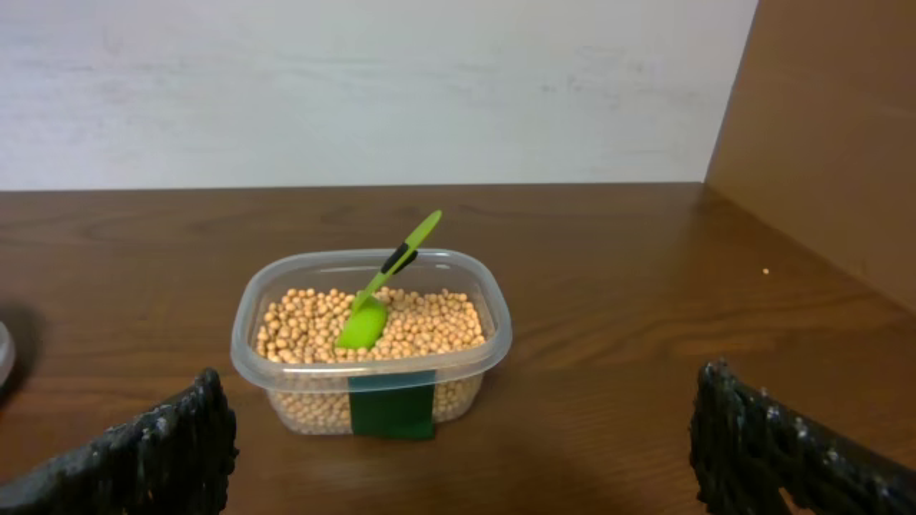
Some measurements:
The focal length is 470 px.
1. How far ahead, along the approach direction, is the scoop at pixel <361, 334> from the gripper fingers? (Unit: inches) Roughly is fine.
7 in
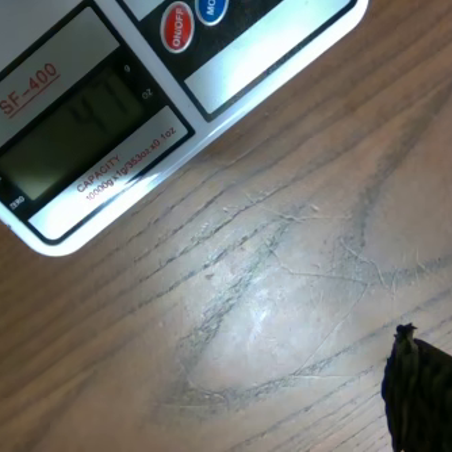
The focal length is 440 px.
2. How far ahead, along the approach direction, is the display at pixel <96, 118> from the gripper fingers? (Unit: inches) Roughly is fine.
3 in
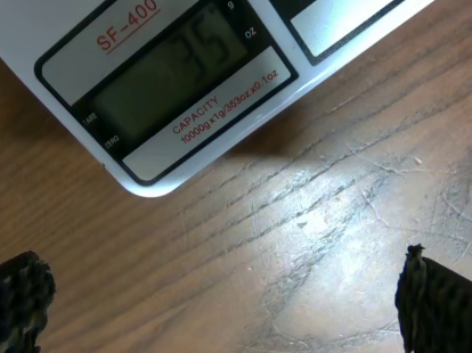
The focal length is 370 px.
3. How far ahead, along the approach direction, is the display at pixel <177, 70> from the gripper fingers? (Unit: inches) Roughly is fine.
2 in
